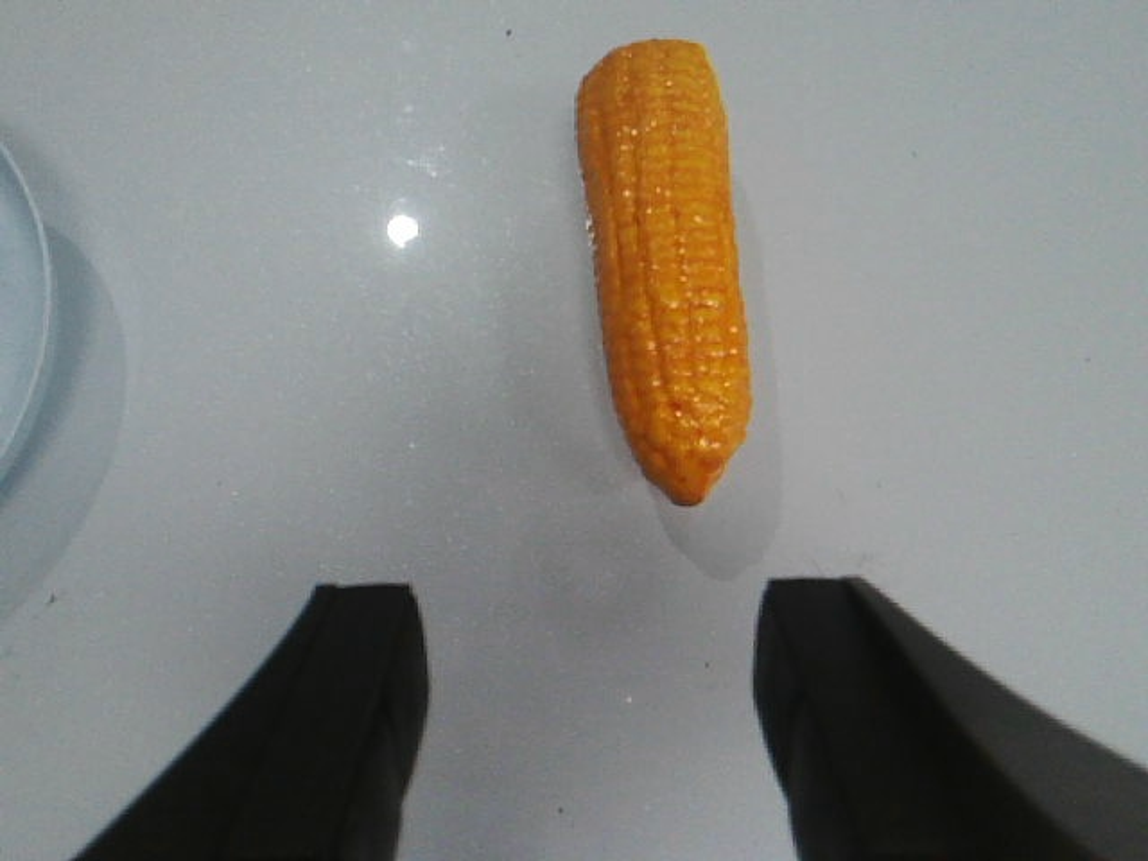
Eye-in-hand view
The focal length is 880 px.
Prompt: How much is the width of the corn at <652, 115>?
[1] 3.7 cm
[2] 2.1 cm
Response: [1] 3.7 cm

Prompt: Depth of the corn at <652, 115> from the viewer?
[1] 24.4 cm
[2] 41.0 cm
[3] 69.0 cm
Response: [1] 24.4 cm

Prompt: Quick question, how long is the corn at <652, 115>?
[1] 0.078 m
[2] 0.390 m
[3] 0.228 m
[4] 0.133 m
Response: [4] 0.133 m

